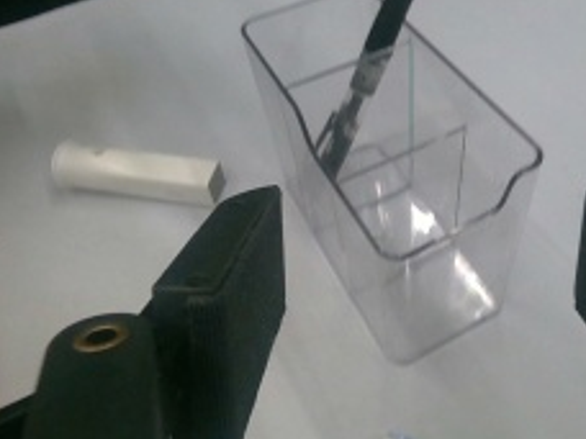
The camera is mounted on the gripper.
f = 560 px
What distance is pixel column 433, row 414 from the camera at?
(a) 226mm
(b) 461mm
(a) 226mm
What is the depth value of pixel column 222, row 435?
(a) 112mm
(b) 169mm
(c) 49mm
(d) 74mm
(d) 74mm
How far is pixel column 68, row 139 from me, looking through this camera?
(a) 357mm
(b) 543mm
(c) 824mm
(d) 235mm
(a) 357mm
How far do you reckon pixel column 68, row 139 is from pixel column 222, row 435?
(a) 1095mm
(b) 319mm
(c) 591mm
(b) 319mm
How do pixel column 1, row 65 and pixel column 137, row 160 compare, which is closer to the camera?
(a) pixel column 137, row 160
(b) pixel column 1, row 65
(a) pixel column 137, row 160
Less than 98mm between the lens and pixel column 327, row 376?
(a) Yes
(b) No
(b) No
